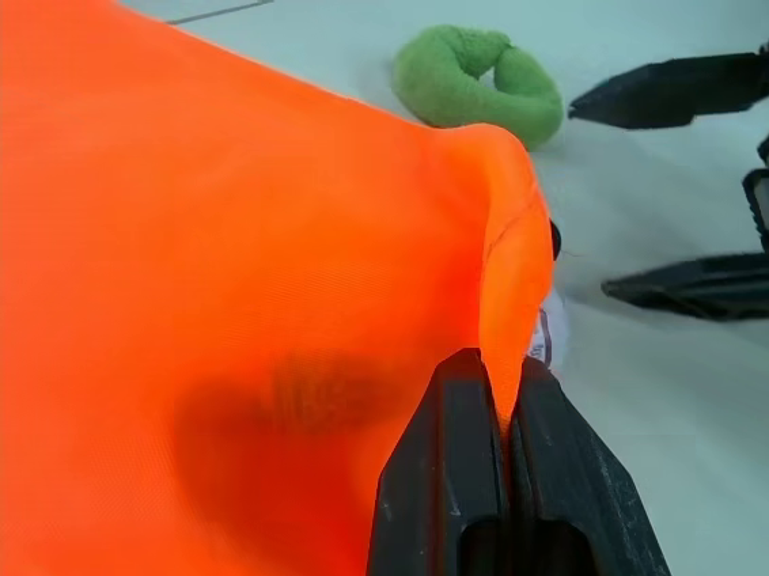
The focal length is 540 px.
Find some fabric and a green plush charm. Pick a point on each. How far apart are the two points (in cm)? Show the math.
Fabric: pixel (165, 482), depth ≈ 9.6 cm
Green plush charm: pixel (439, 68), depth ≈ 22.7 cm
Gap in the image plane ≈ 14.8 cm
Depth gap = 22.7 - 9.6 = 13.1 cm
Distance = √(gap in the image plane² + depth gap²) = √(14.8² + 13.1²) = 19.8 cm
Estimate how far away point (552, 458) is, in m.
0.066
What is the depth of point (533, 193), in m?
0.103
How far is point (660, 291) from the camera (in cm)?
18.0
